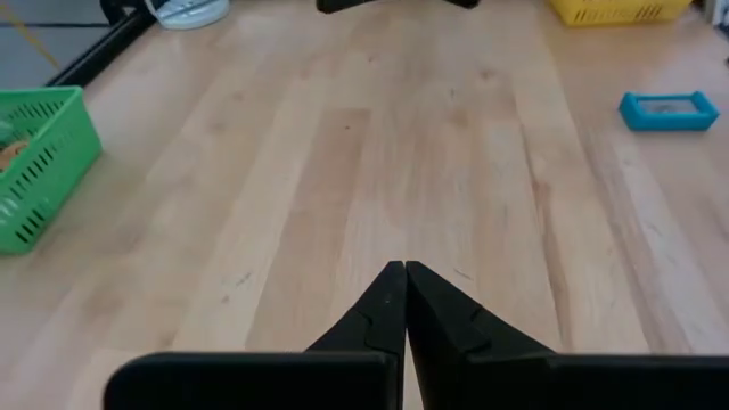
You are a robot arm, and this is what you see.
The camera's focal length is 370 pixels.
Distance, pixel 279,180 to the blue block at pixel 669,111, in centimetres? I'd say 34 cm.
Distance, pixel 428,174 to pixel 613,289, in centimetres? I'd say 15 cm.
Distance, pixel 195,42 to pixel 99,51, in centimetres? I'd say 11 cm.
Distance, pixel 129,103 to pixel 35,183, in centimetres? I'd say 15 cm.
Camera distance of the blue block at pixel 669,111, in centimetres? Roughly 31 cm from the viewpoint.
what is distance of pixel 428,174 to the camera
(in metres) Roughly 0.30 m.
